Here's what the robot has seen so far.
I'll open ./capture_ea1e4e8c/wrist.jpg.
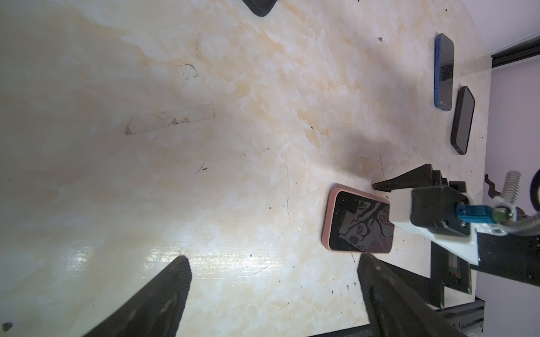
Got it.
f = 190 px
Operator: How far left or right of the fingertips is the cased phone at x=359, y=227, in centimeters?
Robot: 12.4 cm to the right
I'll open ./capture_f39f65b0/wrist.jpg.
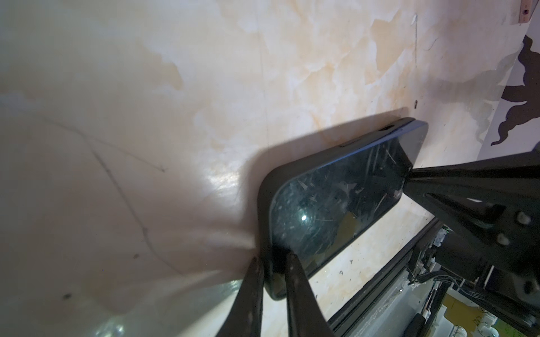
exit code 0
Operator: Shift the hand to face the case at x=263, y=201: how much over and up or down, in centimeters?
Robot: 0.3 cm to the left, then 3.8 cm up
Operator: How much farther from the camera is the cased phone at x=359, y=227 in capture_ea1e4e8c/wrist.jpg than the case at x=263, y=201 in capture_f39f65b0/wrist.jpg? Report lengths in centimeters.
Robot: 18.6 cm
